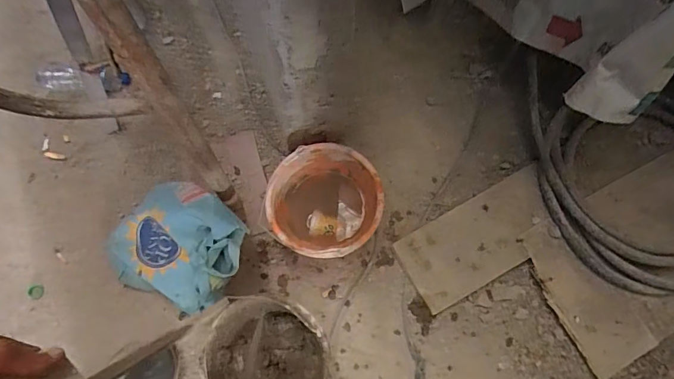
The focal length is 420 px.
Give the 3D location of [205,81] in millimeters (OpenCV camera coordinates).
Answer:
(-363, -298, 1153)

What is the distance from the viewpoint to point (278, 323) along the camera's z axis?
89.8cm

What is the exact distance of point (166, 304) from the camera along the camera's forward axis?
3.316ft

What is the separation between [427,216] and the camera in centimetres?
107.7

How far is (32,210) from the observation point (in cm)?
104.9

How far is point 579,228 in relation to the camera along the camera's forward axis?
104.1cm

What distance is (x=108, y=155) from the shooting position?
3.661ft

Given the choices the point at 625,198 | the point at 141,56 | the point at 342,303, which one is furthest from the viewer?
the point at 625,198

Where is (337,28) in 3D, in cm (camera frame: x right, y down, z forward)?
(0.1, -27.1, 70.6)

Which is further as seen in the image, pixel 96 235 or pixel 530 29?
pixel 530 29

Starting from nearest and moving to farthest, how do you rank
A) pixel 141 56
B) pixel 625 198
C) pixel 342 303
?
pixel 141 56
pixel 342 303
pixel 625 198

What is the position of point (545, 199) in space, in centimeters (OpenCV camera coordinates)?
(53.1, 2.5, 106.7)

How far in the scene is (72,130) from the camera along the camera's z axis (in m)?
1.100

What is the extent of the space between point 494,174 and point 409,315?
45.5 centimetres

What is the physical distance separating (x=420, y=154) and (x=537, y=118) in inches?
13.03

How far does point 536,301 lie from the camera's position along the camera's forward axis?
1.014m

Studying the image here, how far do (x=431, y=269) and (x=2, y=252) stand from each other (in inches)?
41.06

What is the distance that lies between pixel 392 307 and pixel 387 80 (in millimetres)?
682

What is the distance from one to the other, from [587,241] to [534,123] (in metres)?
0.335

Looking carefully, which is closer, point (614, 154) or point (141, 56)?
point (141, 56)

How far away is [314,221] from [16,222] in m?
0.745

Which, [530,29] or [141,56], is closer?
[141,56]

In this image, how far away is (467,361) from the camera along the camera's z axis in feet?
3.148
